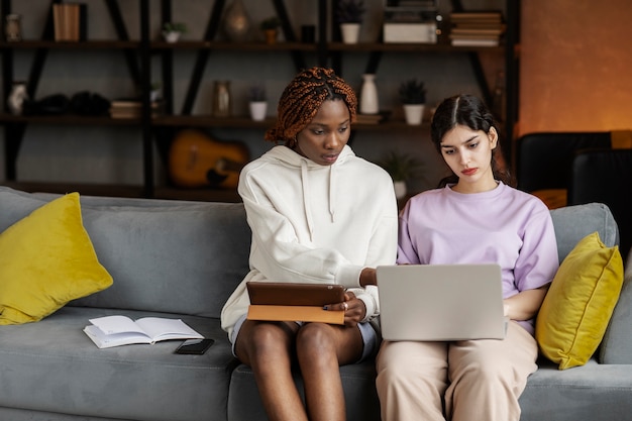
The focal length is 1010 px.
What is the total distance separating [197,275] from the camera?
10.7 ft

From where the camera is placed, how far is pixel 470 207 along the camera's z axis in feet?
9.46

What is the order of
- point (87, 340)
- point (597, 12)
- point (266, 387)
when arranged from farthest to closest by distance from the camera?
point (597, 12) > point (87, 340) > point (266, 387)

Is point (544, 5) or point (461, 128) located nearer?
point (461, 128)

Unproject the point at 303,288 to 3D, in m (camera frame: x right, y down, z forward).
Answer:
(-0.03, 0.20, 2.56)

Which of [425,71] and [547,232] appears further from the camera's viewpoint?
[425,71]

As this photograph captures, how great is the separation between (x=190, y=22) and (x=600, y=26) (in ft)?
8.00

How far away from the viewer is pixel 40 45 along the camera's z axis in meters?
6.14

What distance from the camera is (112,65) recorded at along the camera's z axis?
251 inches

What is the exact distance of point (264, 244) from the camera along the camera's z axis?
286 cm

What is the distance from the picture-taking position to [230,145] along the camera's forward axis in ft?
20.2

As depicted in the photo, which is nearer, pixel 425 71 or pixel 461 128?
pixel 461 128

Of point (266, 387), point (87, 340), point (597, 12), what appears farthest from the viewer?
point (597, 12)

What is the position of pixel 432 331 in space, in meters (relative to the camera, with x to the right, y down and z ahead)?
(0.29, 0.30, 2.54)

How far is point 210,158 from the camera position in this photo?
6133mm

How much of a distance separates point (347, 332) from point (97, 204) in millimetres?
1290

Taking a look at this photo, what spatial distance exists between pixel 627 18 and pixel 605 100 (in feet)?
1.56

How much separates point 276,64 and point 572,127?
1809 millimetres

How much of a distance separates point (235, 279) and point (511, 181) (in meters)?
0.91

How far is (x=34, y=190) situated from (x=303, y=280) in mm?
3931

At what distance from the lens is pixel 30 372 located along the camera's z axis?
2914mm

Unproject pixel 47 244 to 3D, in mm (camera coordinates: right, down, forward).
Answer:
(-853, 109, 3227)

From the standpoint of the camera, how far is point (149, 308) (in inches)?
131
